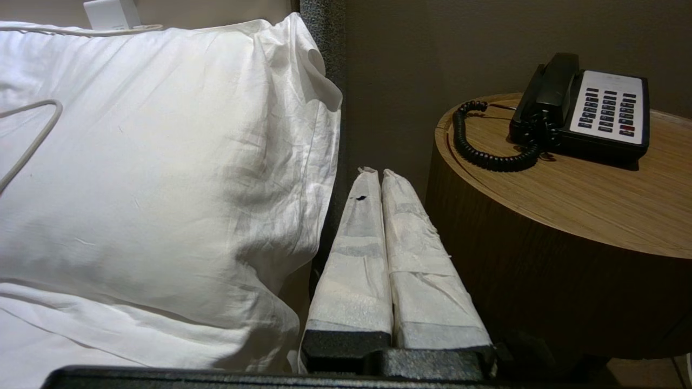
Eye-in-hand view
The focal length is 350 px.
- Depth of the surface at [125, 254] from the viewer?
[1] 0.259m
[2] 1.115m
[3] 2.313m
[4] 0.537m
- [1]
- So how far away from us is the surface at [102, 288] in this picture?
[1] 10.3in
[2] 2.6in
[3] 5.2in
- [1]
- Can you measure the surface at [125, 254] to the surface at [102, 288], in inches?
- 1.2in
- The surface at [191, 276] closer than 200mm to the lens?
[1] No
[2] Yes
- [1]
